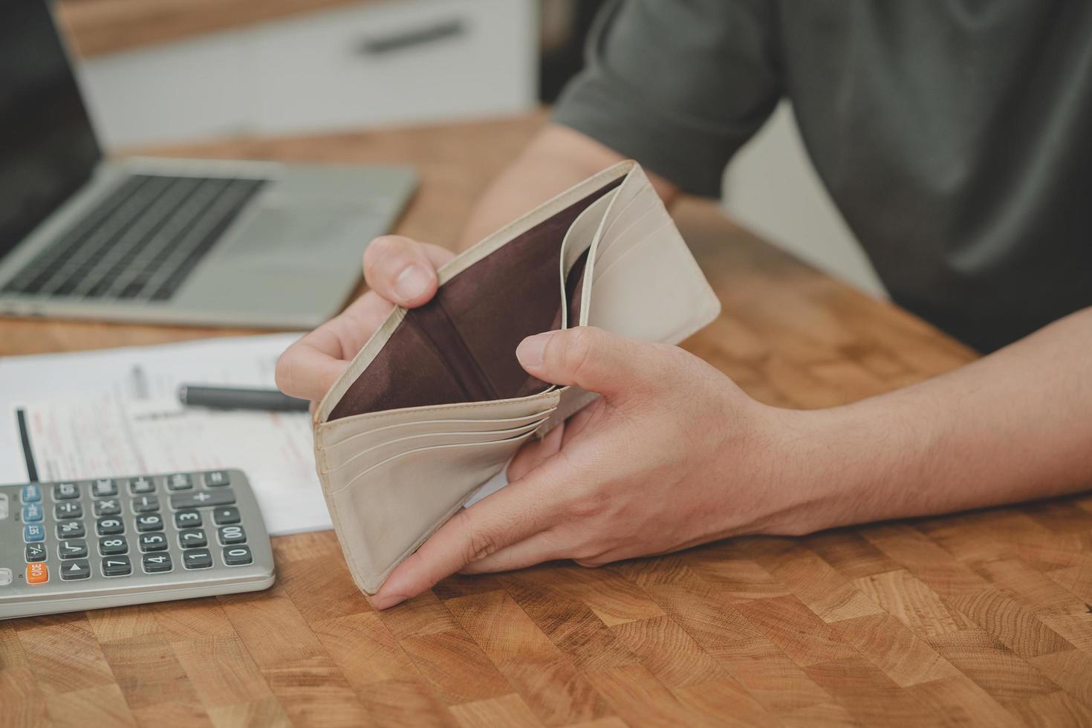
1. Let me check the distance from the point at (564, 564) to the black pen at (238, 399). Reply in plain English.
That's roughly 26.1 centimeters.
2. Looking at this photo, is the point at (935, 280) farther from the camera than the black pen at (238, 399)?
yes
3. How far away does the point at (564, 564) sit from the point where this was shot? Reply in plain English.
It's about 84.3 centimeters away.
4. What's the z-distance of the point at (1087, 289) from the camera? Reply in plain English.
Roughly 109.4 centimeters.
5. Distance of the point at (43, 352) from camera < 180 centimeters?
yes
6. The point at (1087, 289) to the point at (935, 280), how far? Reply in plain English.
Somewhere around 11.7 centimeters.
